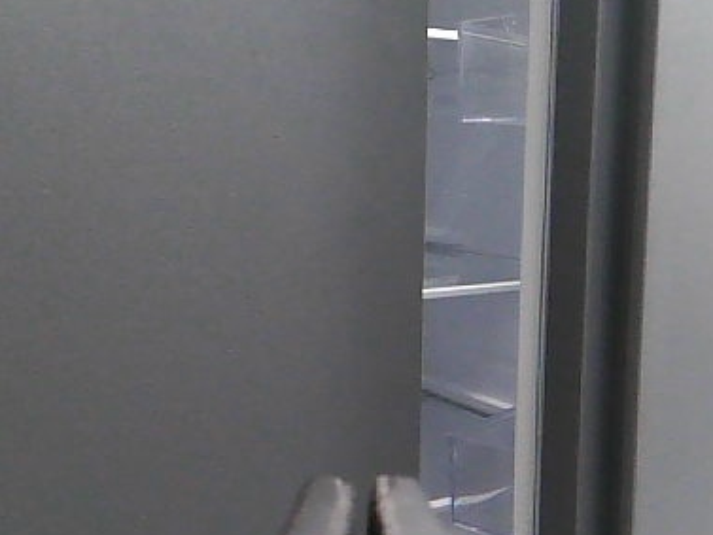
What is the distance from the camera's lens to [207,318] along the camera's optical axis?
705 mm

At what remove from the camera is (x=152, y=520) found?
2.279ft

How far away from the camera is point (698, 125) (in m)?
0.790

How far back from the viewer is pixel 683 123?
0.776 meters

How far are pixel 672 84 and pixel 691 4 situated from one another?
0.068 metres

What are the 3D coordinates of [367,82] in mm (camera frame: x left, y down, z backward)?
(-9, -149, -752)

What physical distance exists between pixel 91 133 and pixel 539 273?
1.206 feet

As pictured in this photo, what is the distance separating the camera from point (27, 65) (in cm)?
62.7

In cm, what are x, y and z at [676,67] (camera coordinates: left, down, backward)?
(-26.0, -16.3, -76.3)

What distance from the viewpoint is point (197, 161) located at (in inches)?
27.15

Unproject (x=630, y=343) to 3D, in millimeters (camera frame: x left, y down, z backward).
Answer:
(-225, 62, -763)

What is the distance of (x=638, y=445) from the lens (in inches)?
30.36

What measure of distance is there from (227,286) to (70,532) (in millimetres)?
208

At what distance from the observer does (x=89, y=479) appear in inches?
26.42

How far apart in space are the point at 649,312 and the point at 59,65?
1.625ft

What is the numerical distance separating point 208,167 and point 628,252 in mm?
344

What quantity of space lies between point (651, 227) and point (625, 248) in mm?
27

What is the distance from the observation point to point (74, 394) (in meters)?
0.661
